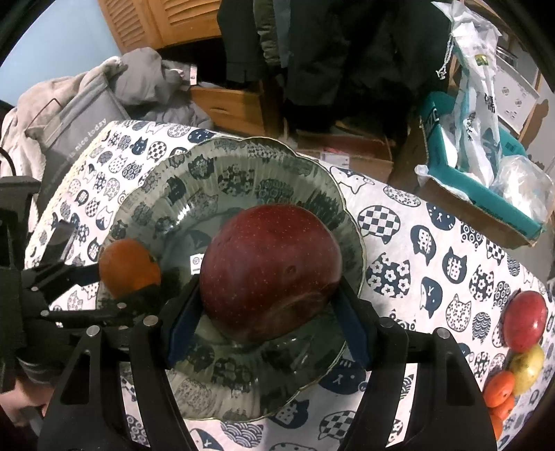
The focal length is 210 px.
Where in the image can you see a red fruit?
[524,319]

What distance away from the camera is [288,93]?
14.62 inches

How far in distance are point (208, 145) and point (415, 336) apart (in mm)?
273

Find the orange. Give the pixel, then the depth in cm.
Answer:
(127, 267), 14.9 cm

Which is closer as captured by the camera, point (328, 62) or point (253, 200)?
point (253, 200)

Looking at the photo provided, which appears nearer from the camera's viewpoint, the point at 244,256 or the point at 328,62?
the point at 244,256

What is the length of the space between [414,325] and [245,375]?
146mm

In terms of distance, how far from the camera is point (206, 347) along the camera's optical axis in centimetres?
16.8

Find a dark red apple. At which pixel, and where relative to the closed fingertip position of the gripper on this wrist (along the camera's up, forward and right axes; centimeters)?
[271,267], offset (1.9, -4.4, 0.0)

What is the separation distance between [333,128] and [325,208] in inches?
21.41

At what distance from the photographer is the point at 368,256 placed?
165mm

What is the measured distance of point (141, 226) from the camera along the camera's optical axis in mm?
234

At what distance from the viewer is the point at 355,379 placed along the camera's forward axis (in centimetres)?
12.1

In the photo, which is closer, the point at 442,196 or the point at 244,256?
the point at 244,256

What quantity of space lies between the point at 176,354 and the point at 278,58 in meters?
0.486

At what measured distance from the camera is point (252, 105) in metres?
0.617

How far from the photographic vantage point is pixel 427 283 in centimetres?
14.9

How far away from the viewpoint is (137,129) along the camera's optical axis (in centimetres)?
31.0

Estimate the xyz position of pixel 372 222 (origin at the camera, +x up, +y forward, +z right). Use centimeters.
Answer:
(0.2, 17.9, 9.4)

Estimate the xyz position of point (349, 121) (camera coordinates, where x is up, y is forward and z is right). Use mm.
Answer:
(339, 612, 269)
